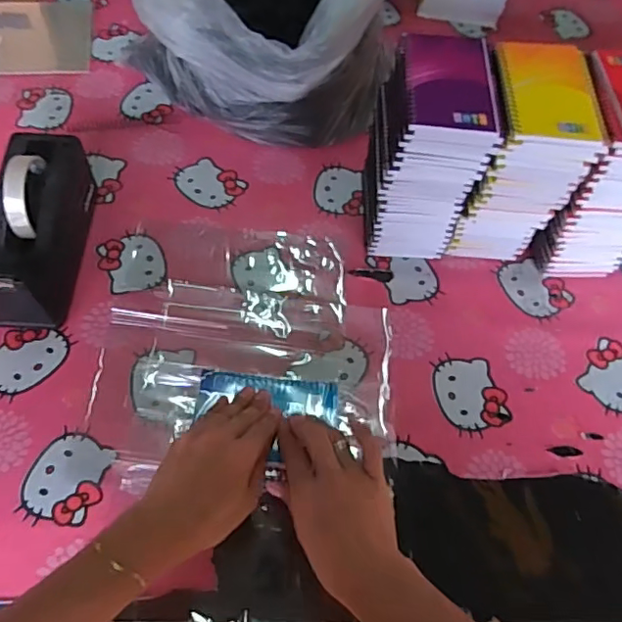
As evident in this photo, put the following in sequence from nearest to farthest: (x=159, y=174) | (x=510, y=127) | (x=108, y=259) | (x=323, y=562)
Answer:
(x=323, y=562) < (x=510, y=127) < (x=108, y=259) < (x=159, y=174)

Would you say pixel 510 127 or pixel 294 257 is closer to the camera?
pixel 510 127

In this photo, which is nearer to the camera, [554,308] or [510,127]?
[510,127]

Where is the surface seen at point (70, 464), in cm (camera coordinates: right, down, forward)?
(-23.3, 14.8, 53.8)

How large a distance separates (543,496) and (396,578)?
23.1cm

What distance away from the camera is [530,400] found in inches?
24.10

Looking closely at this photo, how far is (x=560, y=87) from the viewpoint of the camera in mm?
536

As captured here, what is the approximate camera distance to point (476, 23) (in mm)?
932

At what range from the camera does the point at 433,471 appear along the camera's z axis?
0.567 m

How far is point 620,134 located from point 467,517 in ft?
1.272

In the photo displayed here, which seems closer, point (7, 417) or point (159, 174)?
point (7, 417)

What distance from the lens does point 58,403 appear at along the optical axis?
562 mm

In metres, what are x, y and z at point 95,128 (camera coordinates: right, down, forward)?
(-0.295, -0.250, 0.750)

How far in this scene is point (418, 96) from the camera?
511 mm

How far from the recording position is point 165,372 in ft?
1.909

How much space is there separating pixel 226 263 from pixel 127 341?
146 mm

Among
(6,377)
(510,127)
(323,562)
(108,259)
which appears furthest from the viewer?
(108,259)

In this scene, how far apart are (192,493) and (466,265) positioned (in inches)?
17.05

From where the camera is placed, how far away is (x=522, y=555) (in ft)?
1.783

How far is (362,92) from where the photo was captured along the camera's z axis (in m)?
0.771

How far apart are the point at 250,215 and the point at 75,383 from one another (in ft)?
0.941

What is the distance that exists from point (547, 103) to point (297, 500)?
42.2 centimetres

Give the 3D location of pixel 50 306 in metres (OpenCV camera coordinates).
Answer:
(-0.274, -0.005, 0.579)
